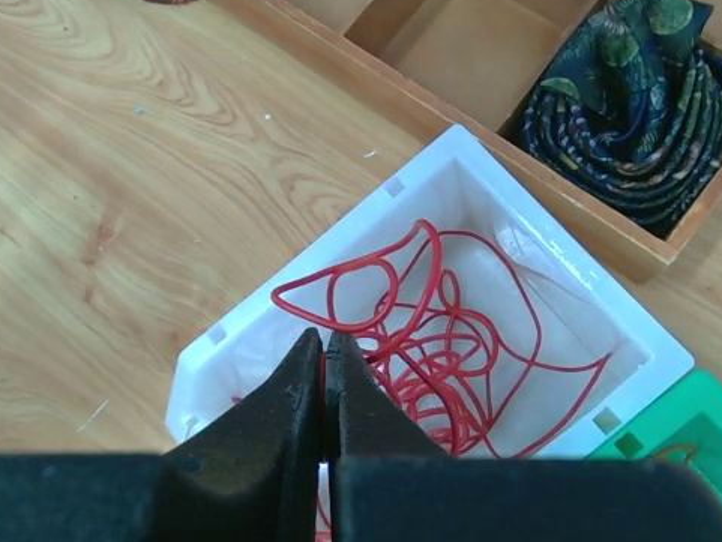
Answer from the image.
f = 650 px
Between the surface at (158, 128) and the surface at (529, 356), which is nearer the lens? surface at (529, 356)
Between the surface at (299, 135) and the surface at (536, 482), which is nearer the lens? surface at (536, 482)
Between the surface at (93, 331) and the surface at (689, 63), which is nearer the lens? surface at (689, 63)
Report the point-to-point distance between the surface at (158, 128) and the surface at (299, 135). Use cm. 8.7
